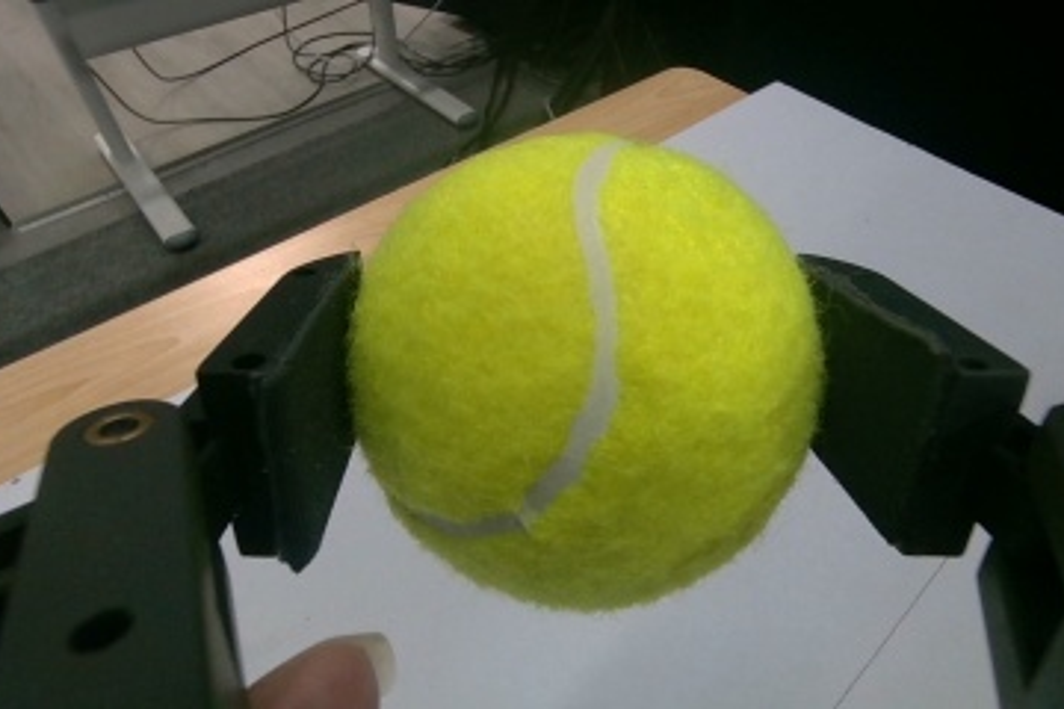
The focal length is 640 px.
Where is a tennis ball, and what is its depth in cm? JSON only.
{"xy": [583, 358], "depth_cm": 7.8}
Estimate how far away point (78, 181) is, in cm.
153.3
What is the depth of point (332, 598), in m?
0.256
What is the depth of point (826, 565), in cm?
27.3
